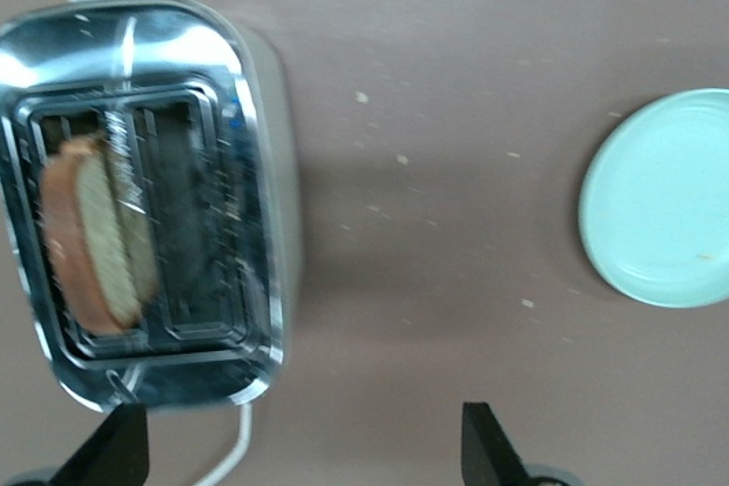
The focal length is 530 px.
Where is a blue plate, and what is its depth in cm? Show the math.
Location: (680, 186)
Edges: (677, 94), (677, 306)
Apparent size = 306 − 94 = 212 px
True size ≈ 19.8 cm
Distance = focal length × true size ÷ apparent size = 530 × 19.8 ÷ 212 = 49.5 cm
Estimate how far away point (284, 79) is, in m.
0.462
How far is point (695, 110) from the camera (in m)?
0.462
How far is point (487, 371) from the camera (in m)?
0.535
